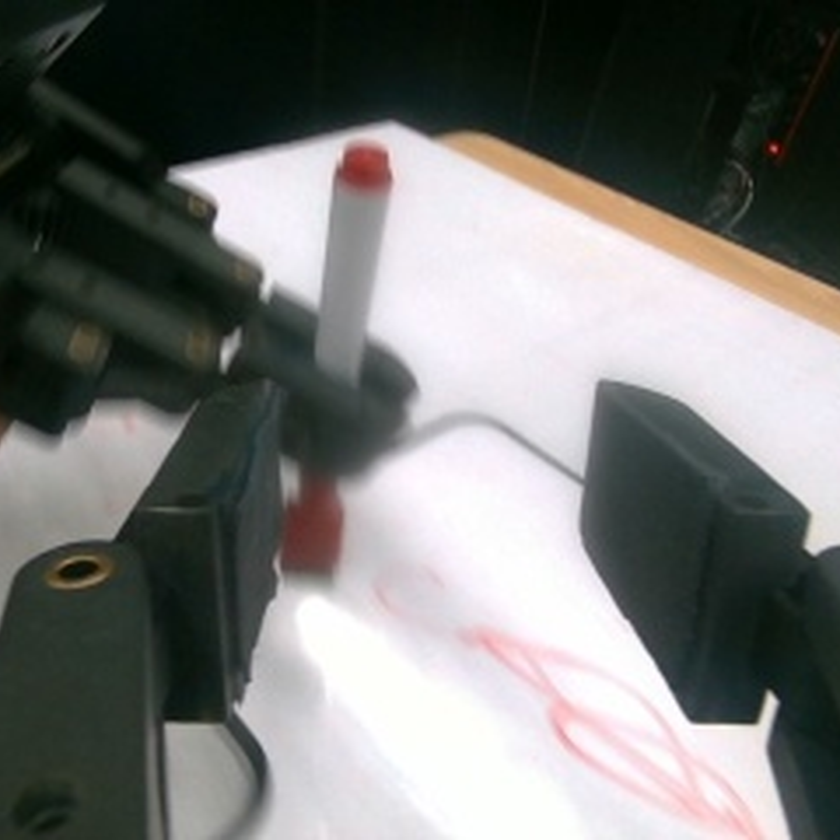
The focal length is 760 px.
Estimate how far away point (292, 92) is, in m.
1.36
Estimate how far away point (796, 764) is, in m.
0.07
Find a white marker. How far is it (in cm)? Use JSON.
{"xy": [362, 180], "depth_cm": 13.4}
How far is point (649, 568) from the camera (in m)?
0.09
